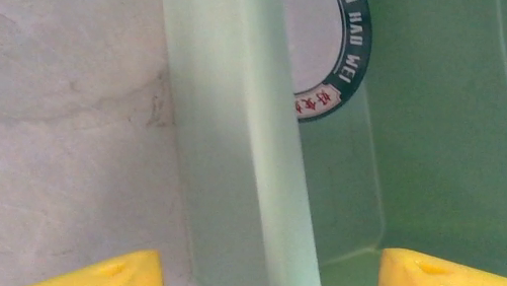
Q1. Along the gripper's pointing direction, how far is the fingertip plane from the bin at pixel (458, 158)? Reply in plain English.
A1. The along-axis distance from the fingertips to the bin works out to 0.215 metres.

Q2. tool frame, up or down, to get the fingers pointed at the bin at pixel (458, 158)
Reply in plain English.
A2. In the gripper's frame, pointing straight at the bin at pixel (458, 158) requires the gripper to move down.

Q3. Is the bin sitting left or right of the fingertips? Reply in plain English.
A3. Measured against the claw, the bin lies right.

